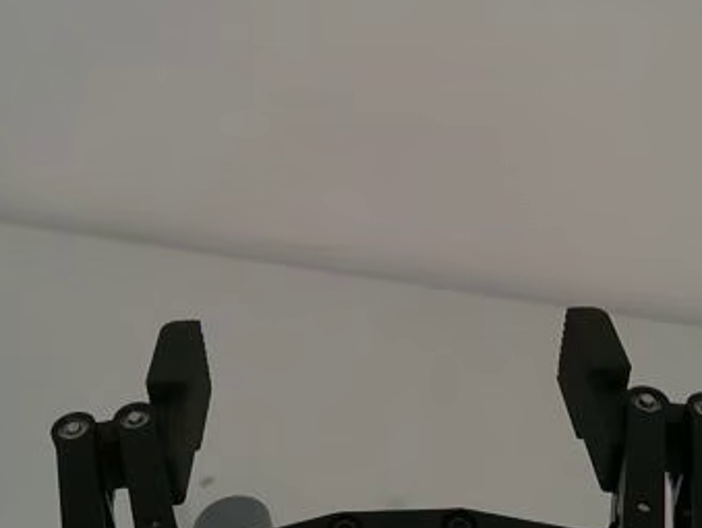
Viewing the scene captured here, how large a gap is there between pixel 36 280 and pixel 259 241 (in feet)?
0.387

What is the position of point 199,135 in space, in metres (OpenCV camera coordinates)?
(-0.079, -0.067, 0.424)

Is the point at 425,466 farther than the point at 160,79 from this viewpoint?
No

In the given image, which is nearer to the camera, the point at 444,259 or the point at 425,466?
the point at 425,466

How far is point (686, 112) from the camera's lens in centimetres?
37.1

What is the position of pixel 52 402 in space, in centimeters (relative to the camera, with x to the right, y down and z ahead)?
(-12.7, 5.9, 34.7)

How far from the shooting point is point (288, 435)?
1.107ft

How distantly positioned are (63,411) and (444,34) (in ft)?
0.776

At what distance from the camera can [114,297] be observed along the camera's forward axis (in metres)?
0.410

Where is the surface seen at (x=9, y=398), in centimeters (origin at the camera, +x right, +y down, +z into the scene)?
(-14.6, 5.8, 34.8)

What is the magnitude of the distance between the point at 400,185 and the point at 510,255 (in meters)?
0.069

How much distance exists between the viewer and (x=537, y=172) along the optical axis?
40.0 cm

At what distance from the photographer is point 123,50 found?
1.338ft

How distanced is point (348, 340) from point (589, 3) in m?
0.188

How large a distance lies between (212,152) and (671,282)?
0.814 ft

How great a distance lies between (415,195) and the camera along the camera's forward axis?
419mm

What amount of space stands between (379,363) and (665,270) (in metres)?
0.158

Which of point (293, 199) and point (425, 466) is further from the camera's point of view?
point (293, 199)

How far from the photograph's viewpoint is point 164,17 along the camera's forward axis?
39.5cm

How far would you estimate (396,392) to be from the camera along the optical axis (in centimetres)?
36.1

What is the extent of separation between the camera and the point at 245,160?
42.7 cm
